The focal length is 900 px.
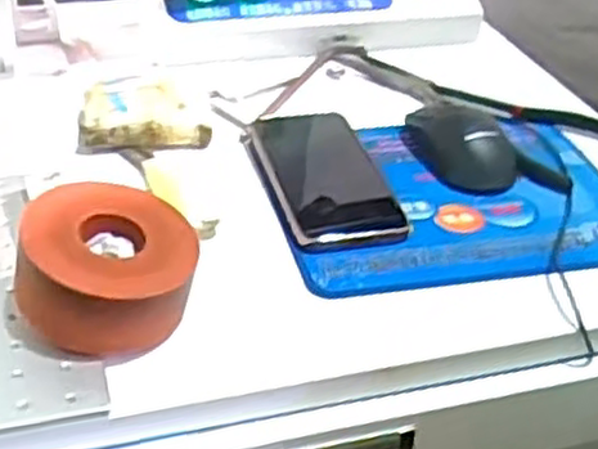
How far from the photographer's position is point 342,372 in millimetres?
511

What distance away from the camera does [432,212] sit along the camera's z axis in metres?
0.636

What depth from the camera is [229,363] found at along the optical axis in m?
0.508

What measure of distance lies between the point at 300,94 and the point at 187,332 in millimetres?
312

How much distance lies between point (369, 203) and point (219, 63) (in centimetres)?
25.7

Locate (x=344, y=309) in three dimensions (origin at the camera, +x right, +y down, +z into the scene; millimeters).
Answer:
(28, 52, 550)

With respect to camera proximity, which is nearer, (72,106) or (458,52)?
(72,106)

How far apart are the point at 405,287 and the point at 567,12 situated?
776 millimetres

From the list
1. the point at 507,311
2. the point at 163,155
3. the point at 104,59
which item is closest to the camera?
the point at 507,311

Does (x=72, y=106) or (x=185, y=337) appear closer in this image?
(x=185, y=337)

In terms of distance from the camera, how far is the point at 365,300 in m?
0.558

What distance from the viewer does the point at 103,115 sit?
677 mm

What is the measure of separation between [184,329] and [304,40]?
0.401 meters

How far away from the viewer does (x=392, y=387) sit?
0.521m

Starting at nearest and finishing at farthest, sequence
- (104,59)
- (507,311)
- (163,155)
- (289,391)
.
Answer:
(289,391)
(507,311)
(163,155)
(104,59)

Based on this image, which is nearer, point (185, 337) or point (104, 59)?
point (185, 337)

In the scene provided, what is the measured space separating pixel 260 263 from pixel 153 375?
11.8 cm

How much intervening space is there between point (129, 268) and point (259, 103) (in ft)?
0.999

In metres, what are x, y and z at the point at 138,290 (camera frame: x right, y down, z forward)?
(-0.088, 0.036, 0.490)

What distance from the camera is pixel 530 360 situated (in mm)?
544

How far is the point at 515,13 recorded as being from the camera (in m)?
1.230

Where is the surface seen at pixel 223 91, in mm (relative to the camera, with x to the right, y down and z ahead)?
(-66, -114, 782)

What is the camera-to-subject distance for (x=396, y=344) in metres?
0.528
